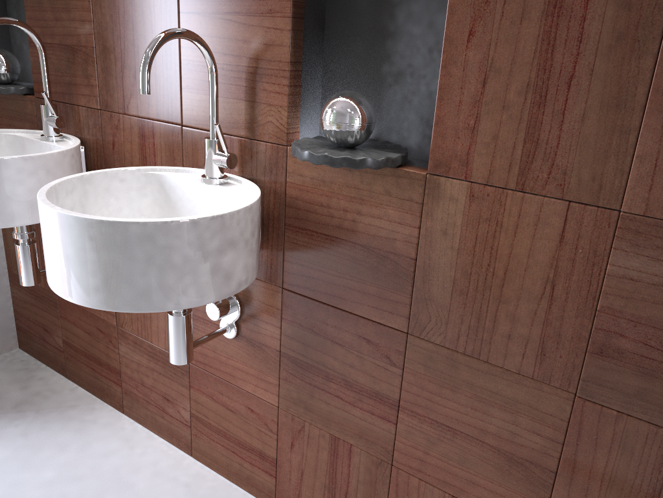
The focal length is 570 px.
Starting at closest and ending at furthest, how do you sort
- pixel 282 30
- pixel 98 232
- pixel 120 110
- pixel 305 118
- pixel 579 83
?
pixel 579 83 → pixel 98 232 → pixel 282 30 → pixel 305 118 → pixel 120 110

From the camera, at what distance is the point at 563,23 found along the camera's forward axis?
826 millimetres

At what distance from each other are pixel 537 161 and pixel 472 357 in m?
0.37

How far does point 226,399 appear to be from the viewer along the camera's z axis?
1504 mm

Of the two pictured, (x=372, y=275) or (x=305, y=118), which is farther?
(x=305, y=118)

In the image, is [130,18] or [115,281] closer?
[115,281]

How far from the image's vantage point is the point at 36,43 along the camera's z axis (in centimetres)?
149

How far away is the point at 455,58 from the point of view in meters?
0.93

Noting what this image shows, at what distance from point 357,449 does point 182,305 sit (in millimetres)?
540

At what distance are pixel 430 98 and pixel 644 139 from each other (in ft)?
1.34

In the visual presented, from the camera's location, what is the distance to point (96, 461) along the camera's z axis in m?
1.63

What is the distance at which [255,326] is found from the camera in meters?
1.37

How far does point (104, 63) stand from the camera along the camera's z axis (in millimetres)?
1447

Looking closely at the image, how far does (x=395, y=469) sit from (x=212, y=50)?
0.98 metres

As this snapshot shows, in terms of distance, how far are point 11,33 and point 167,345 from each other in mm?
1160

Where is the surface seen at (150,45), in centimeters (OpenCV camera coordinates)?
(-33, -37, 104)

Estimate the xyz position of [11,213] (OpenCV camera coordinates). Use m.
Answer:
(-0.75, -0.08, 1.35)

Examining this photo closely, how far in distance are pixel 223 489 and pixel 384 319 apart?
2.54 feet

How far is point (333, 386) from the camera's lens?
50.0 inches

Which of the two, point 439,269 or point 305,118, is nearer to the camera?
point 439,269

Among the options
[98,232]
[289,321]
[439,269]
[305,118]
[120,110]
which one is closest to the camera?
[98,232]

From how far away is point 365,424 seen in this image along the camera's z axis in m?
1.24

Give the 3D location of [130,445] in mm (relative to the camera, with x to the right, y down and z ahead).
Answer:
(-596, 582, 1702)
